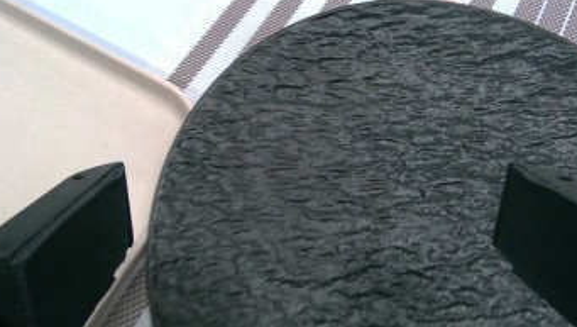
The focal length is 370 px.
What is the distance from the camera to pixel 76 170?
6.42 inches

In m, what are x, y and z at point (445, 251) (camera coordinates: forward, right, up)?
(0.144, 0.061, -0.034)

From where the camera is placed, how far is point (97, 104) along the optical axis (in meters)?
0.175

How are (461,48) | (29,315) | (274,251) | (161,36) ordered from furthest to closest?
(161,36) > (461,48) > (274,251) > (29,315)

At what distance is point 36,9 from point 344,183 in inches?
7.68

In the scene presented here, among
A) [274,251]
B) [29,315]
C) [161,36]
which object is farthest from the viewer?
[161,36]

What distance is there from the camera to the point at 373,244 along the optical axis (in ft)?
0.474

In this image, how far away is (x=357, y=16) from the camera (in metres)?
0.168

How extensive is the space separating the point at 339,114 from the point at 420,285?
7.5 cm

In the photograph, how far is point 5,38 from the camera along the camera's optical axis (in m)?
0.188

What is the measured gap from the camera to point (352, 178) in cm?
15.3

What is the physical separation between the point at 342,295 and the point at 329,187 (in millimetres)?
41

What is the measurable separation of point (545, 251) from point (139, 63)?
18.3 centimetres

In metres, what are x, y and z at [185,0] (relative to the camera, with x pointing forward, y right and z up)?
(0.201, -0.058, 0.091)

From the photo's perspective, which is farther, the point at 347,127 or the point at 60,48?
the point at 60,48

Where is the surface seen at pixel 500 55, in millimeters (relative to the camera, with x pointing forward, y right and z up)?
(164, 94, 48)

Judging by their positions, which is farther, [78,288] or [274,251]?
[274,251]

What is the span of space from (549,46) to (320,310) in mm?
148

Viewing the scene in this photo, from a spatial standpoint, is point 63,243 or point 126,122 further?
point 126,122

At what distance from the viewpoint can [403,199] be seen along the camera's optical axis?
0.151 metres

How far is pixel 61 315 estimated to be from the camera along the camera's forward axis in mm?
64

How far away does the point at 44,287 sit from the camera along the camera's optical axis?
6.0cm

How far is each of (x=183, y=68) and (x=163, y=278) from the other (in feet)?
0.348
